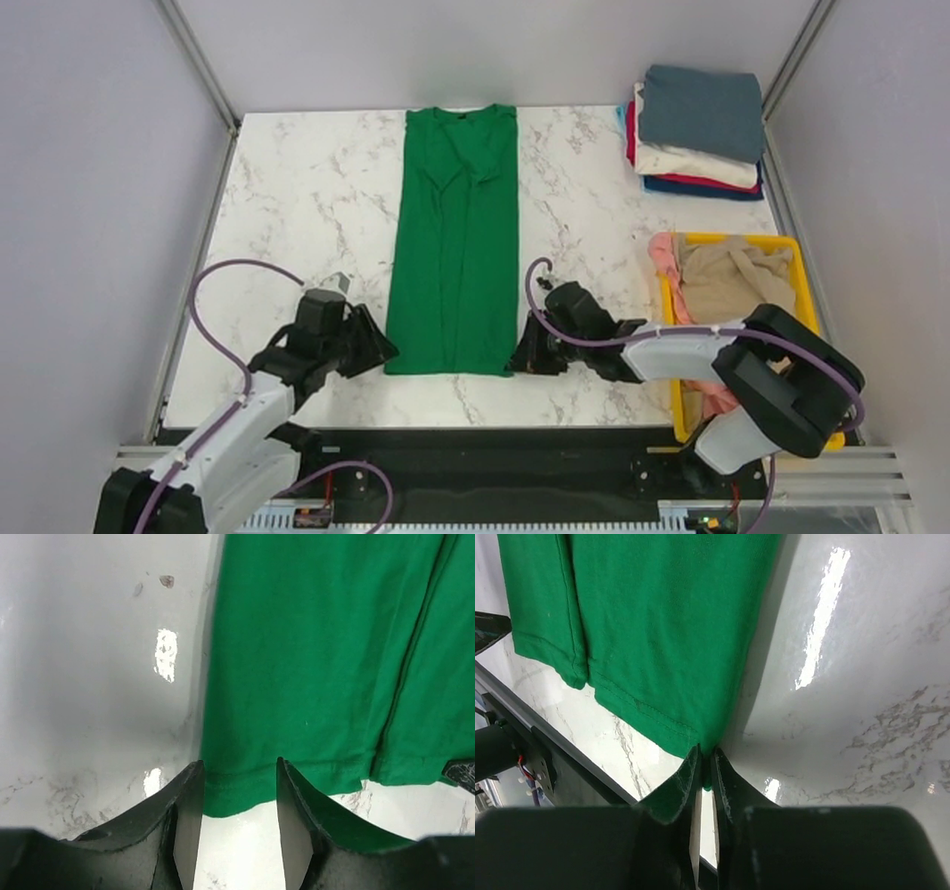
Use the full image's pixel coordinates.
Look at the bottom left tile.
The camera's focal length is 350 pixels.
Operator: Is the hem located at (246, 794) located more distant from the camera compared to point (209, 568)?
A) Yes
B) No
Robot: A)
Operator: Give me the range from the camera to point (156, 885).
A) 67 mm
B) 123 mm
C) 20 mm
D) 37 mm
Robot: A)
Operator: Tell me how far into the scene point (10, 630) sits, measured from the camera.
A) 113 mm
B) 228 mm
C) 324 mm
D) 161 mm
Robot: A)
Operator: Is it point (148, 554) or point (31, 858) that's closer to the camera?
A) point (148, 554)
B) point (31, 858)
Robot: B)
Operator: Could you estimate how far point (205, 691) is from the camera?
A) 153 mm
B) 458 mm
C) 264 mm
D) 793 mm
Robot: A)
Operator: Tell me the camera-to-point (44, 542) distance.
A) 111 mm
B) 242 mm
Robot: A)
